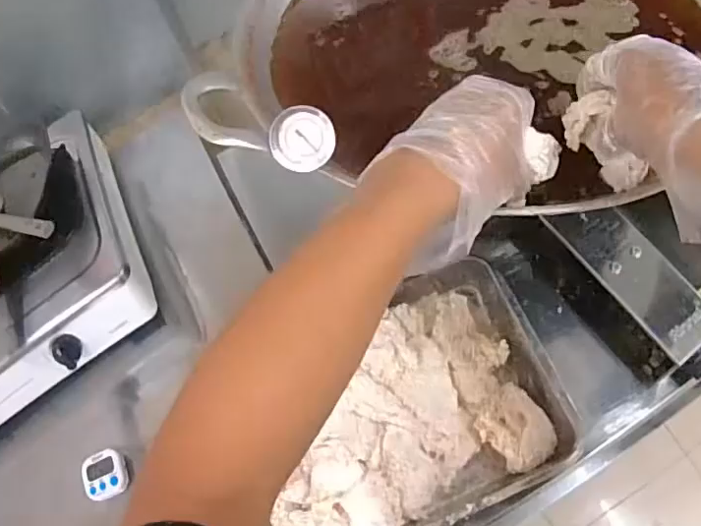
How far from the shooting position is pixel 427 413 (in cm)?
61.3

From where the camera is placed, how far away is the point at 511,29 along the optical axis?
0.581 m

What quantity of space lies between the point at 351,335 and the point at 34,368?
2.035 ft

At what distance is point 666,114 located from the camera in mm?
335

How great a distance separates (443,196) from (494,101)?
0.337 ft

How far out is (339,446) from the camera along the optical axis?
617mm

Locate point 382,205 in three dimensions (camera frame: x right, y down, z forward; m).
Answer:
(0.017, -0.031, 0.323)

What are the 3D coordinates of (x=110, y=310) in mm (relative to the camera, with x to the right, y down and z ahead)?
(-313, 56, 734)

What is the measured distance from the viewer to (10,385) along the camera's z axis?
0.723m

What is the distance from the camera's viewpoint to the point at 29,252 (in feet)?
2.540

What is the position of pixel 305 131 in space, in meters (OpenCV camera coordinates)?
(-0.037, -0.103, 0.468)

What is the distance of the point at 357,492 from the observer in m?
0.598

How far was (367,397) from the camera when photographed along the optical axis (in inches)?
24.85

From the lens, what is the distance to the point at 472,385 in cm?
62.9
